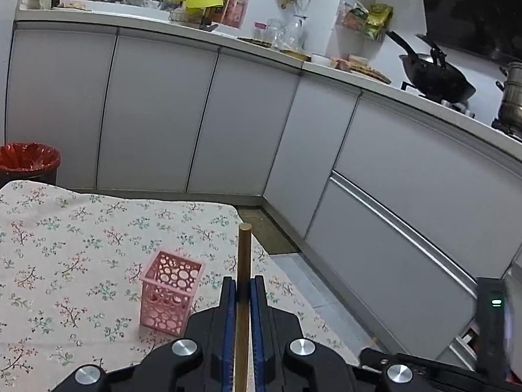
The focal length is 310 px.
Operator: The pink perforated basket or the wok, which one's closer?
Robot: The pink perforated basket
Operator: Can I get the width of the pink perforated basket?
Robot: ~7.3 centimetres
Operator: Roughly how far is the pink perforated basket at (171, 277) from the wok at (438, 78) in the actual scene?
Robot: ~112.0 centimetres
